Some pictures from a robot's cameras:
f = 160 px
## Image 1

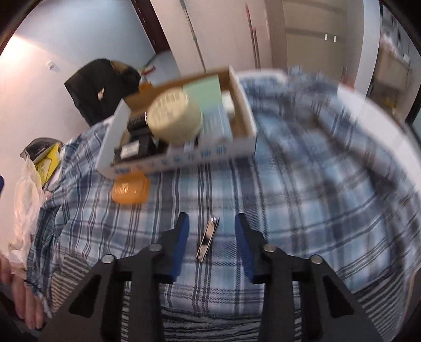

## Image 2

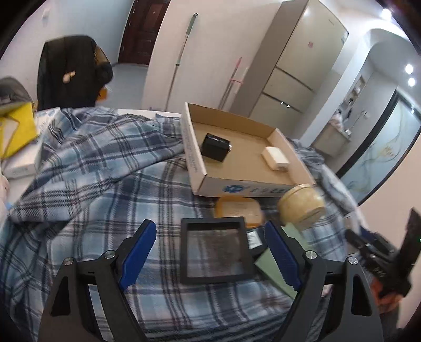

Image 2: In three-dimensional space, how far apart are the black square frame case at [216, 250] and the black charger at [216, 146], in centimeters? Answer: Roughly 15.1 cm in a straight line.
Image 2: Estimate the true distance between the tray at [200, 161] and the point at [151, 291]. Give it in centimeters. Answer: Close to 14.8 cm.
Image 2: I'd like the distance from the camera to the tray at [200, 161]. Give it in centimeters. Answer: I'd estimate 18.3 cm.
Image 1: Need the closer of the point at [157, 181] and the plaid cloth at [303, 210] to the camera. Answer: I'd say the plaid cloth at [303, 210].
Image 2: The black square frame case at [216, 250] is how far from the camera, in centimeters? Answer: I'd say 16.7 cm.
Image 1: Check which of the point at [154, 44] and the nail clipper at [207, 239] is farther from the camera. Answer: Looks like the point at [154, 44].
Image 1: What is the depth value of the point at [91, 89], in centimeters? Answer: Looks like 94.6 cm.
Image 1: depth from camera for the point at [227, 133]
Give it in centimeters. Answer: Close to 19.5 cm.
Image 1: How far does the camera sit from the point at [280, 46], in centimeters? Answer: Looks like 84.4 cm.
